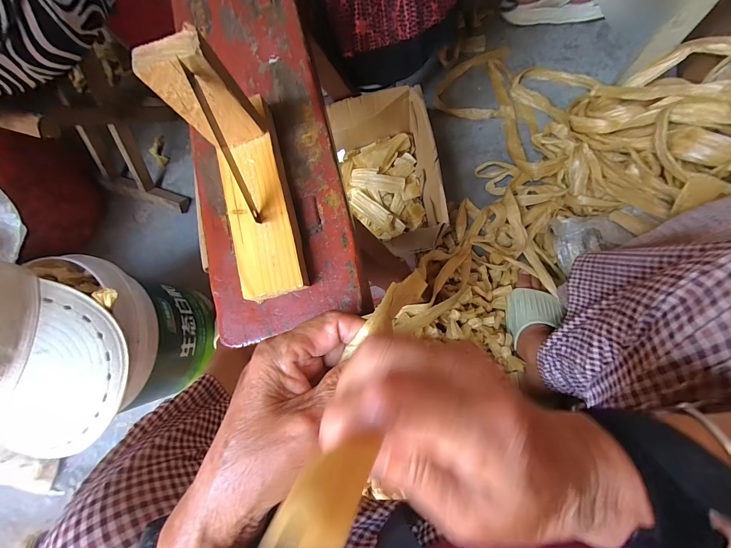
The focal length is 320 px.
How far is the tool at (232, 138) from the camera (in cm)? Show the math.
Edge pixels: (173, 34), (298, 291)
Physical size across the line of sight ≈ 18.6 cm
Apparent size = √((298 - 173)² + (291 - 34)²) = 286 px
Depth = focal length × physical size / apparent size = 320 × 18.6 / 286 = 20.8 cm
